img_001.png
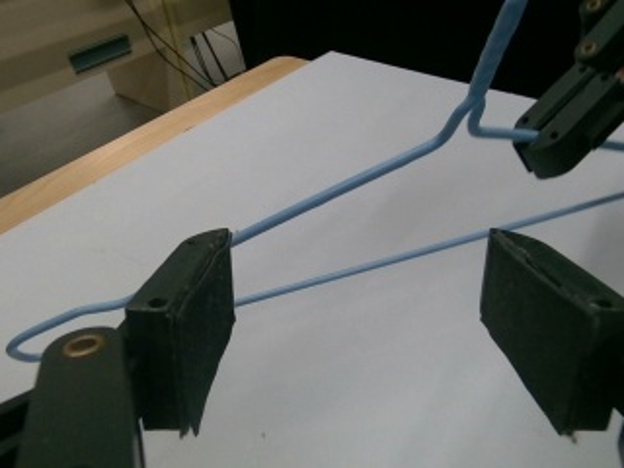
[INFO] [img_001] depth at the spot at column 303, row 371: 26.1 centimeters
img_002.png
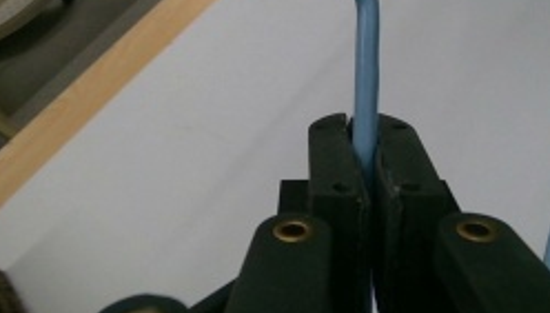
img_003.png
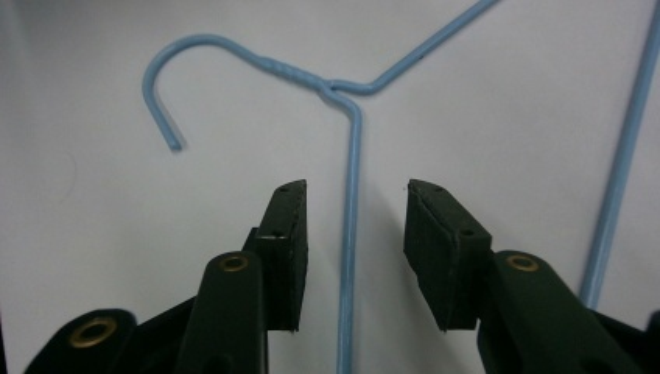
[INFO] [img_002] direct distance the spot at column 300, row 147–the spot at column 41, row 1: 164.9 centimeters
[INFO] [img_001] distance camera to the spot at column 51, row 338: 29.0 centimeters
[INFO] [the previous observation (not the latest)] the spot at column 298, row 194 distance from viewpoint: 9.0 centimeters
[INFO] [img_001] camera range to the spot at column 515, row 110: 47.3 centimeters
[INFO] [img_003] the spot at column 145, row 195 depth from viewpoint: 13.7 centimeters
